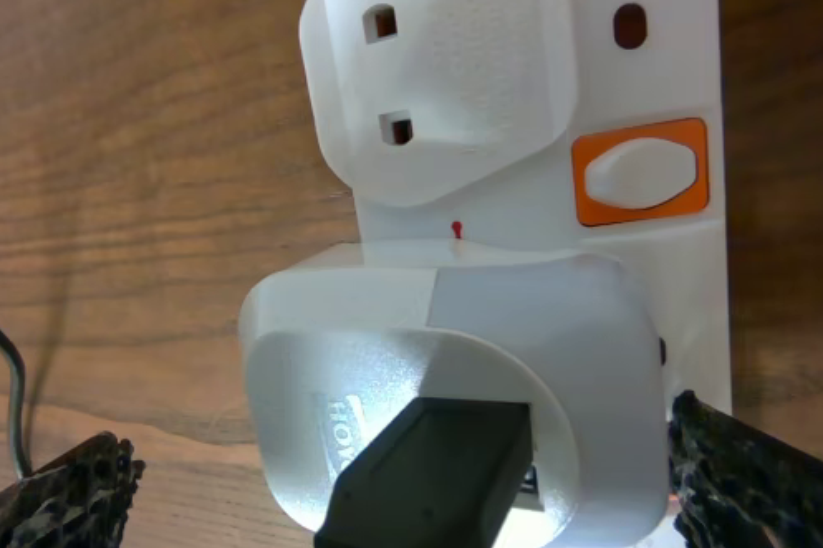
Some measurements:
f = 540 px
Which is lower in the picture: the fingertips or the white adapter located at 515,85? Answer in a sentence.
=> In the picture, the fingertips appear lower than the white adapter located at 515,85.
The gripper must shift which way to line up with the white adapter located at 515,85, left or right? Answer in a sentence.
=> Relative to my fingers, the white adapter located at 515,85 is on my right.
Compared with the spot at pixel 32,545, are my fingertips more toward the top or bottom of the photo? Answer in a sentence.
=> The fingertips are closer to the top edge than the spot at pixel 32,545.
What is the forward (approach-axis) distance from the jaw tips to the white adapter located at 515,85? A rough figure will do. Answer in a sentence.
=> Depth-wise, along the approach, the white adapter located at 515,85 lies in front of the fingers by 2 cm.
